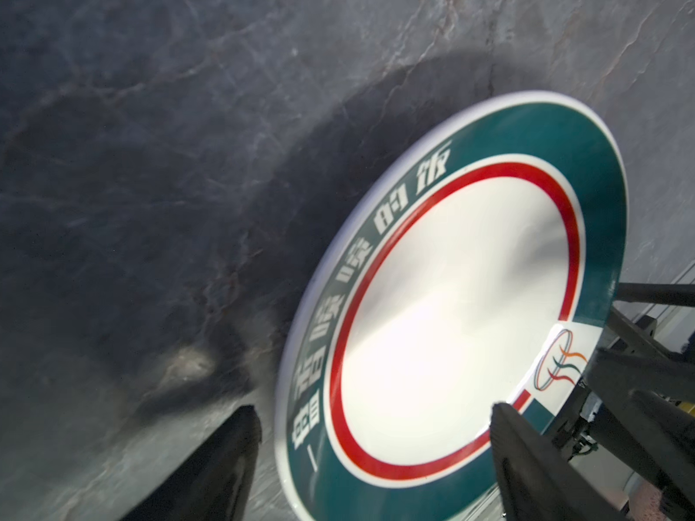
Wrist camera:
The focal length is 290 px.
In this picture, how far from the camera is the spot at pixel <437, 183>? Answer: 9.8 cm
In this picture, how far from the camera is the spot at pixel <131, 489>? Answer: 10.3 cm
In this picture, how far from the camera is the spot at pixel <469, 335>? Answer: 14.7 cm
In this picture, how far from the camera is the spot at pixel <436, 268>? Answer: 12.0 cm
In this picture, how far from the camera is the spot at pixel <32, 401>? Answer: 8.4 cm
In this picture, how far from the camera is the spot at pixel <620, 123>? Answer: 15.7 cm
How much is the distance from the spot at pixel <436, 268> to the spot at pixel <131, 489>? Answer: 12.9 cm
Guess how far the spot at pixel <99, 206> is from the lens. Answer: 7.6 cm
